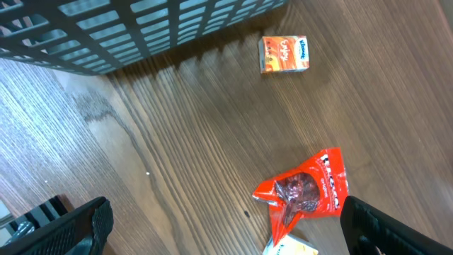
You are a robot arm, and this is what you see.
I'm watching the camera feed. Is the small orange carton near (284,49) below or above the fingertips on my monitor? above
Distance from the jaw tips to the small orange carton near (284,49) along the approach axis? 29.8 cm
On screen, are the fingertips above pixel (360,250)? yes
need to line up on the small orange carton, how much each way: right: 8.9 cm / up: 2.5 cm
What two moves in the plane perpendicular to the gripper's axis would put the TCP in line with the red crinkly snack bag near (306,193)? right: 11.8 cm / down: 16.4 cm
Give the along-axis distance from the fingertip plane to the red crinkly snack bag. 19.2 cm
